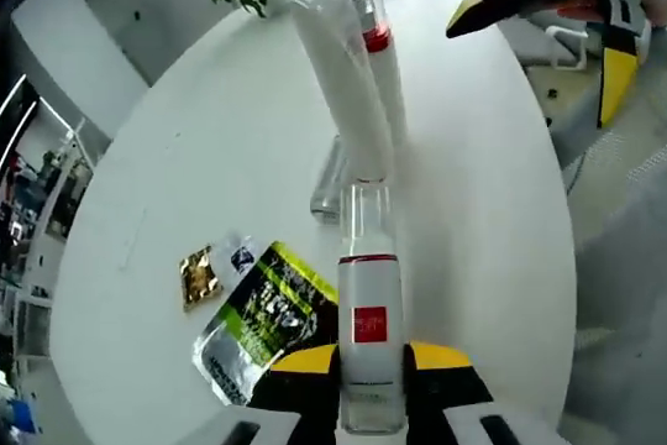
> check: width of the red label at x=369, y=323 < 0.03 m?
Yep.
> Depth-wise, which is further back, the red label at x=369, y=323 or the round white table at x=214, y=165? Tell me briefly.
The round white table is more distant.
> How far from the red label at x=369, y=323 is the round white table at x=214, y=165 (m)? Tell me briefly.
They're about 0.328 m apart.
